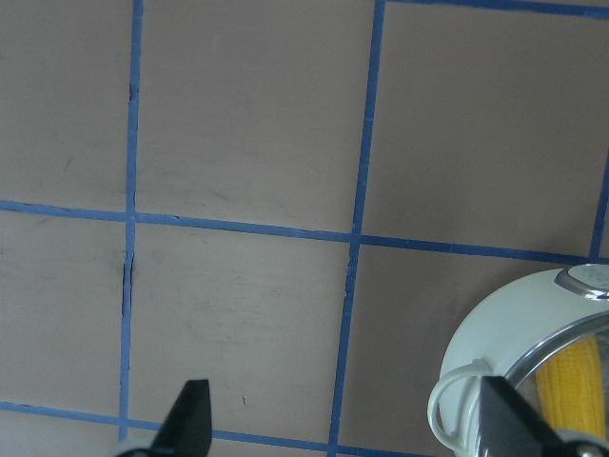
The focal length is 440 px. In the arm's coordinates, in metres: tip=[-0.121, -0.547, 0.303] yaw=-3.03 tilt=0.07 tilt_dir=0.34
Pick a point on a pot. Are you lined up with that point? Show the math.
Pot: at (496, 332)
Spot straight below the gripper: (340, 249)
Offset right in the picture ≈ 0.131 m
Offset up in the picture ≈ -0.056 m
Picture right, in the arm's axes = (cos(yaw), sin(yaw)) = (cos(-3.03), sin(-3.03)) = (-0.994, -0.111)
Picture up, in the arm's axes = (-sin(yaw), cos(yaw)) = (0.111, -0.994)
Move = offset right · picture right + offset up · picture up = 0.131 · (-0.994, -0.111) + (-0.056) · (0.111, -0.994) = (-0.136, 0.041) m
Target = tip + move = (-0.121, -0.547) + (-0.136, 0.041) = (-0.257, -0.506) m
Distance to move = √((-0.136)² + 0.041²) = 0.142 m
Lined up (within 0.02 m)? 0.142 ≥ 0.02, so no
